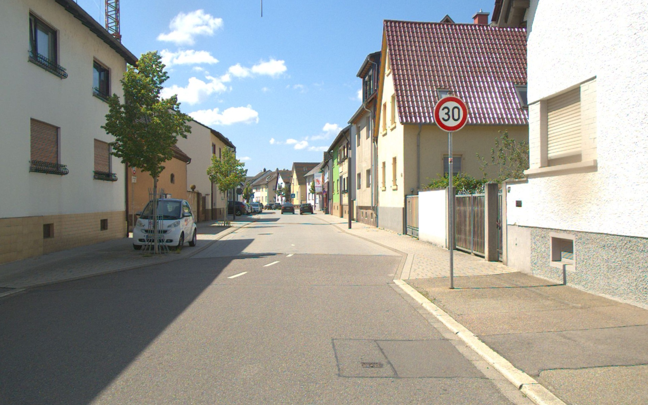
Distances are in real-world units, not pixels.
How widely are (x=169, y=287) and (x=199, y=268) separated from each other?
284 cm

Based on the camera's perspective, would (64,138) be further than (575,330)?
Yes

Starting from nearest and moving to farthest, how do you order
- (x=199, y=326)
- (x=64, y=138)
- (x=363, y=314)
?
1. (x=199, y=326)
2. (x=363, y=314)
3. (x=64, y=138)

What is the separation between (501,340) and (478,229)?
31.1 ft

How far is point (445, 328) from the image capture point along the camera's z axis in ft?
23.4

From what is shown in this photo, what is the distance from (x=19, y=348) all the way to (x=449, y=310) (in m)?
5.42

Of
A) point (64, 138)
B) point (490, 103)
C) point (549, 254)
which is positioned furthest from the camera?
point (490, 103)

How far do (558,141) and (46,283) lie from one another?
10.1m

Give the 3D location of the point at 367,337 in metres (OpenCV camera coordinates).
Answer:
(0.50, 1.46, 6.56)

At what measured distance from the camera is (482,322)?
23.7ft

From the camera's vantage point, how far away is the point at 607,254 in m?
8.57

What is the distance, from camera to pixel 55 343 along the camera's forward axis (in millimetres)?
6378

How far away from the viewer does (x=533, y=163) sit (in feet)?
36.6

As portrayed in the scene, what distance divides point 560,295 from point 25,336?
747 cm

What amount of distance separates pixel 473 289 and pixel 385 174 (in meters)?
22.1

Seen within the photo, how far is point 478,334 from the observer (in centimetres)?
670

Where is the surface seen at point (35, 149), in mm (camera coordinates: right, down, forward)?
(-7864, -1365, 15723)

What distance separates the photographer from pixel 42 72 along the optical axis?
1599 cm

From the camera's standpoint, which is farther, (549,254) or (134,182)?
(134,182)

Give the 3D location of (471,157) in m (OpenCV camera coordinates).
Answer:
(6.81, -1.98, 26.46)

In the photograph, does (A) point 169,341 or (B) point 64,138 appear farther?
(B) point 64,138

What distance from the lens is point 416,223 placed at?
77.7ft

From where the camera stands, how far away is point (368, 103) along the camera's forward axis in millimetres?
33971
